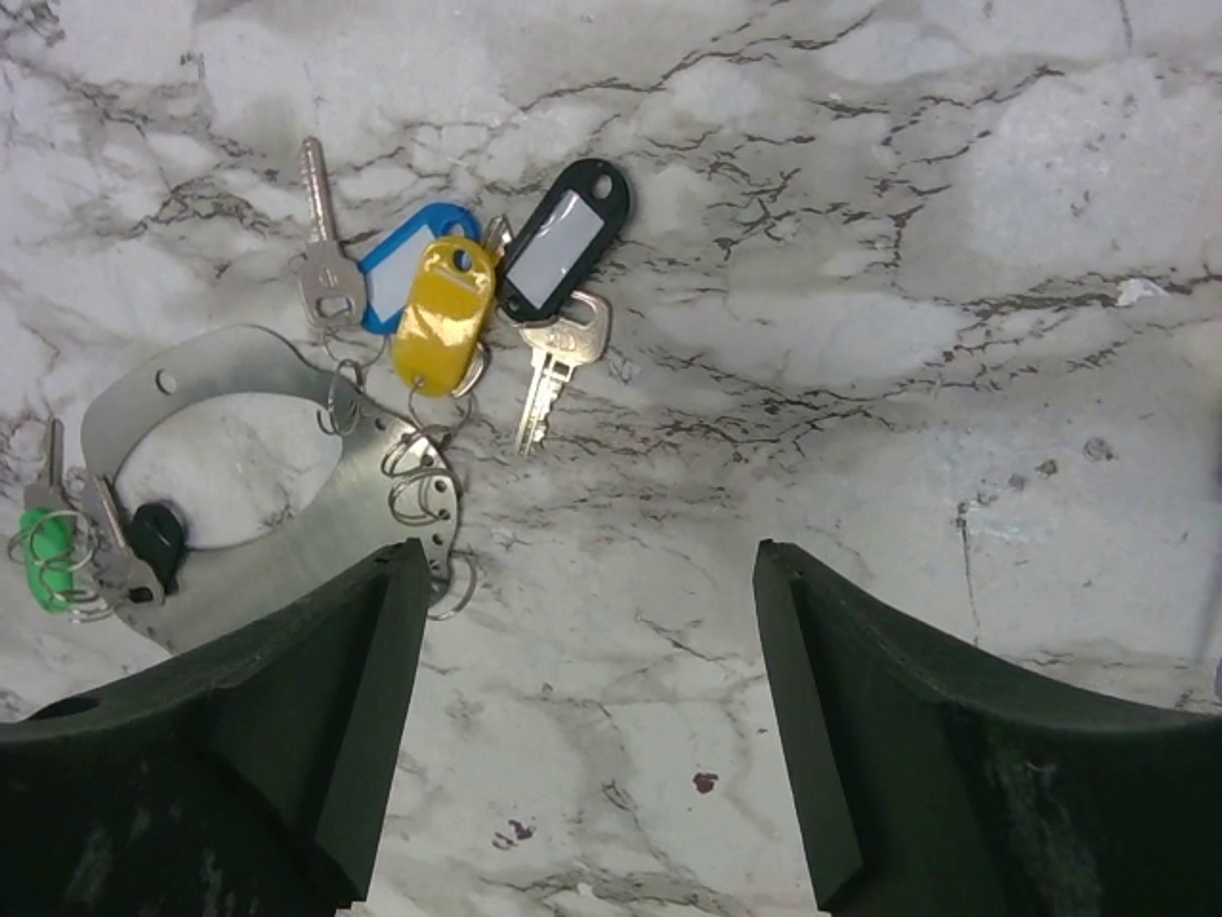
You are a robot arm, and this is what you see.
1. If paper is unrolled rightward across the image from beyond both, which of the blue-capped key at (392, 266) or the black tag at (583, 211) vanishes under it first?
the blue-capped key
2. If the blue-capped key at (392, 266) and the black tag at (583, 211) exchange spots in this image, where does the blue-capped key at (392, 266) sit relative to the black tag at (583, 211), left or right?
right
